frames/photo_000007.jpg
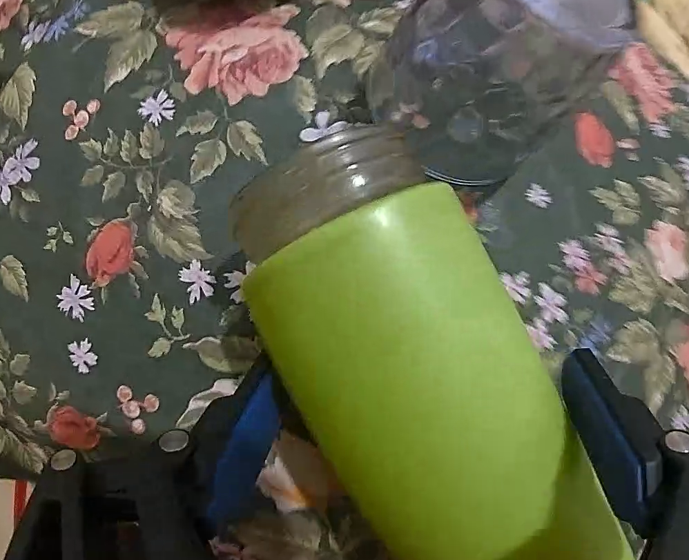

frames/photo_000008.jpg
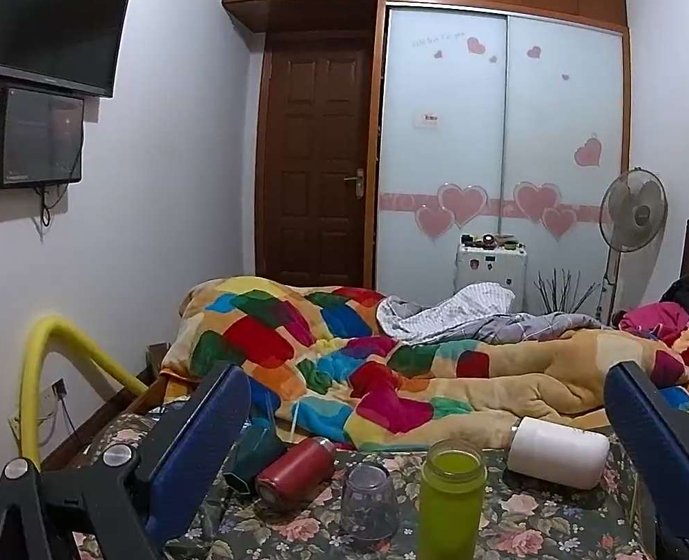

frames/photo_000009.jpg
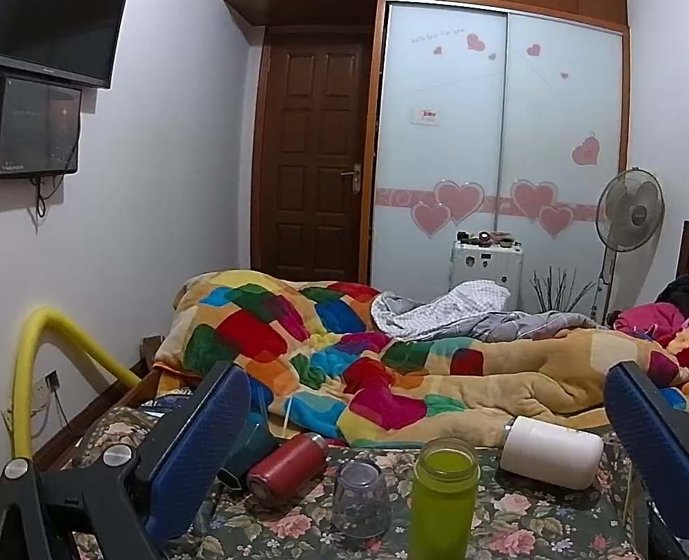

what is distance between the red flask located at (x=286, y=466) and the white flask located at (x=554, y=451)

~0.349 m

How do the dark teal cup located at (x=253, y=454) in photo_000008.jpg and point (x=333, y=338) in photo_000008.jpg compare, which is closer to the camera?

The dark teal cup located at (x=253, y=454) in photo_000008.jpg sits closer.

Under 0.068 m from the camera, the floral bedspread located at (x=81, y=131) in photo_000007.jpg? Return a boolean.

False

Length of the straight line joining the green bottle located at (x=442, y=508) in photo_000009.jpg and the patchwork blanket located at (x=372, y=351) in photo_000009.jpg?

About 0.756 m, straight-line.

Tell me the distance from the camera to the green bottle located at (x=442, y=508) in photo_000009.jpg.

It's roughly 0.337 m from the lens.

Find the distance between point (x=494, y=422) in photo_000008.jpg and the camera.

I'd estimate 0.804 m.

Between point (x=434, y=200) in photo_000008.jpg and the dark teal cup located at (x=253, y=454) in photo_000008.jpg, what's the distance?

Looks like 2.030 m.

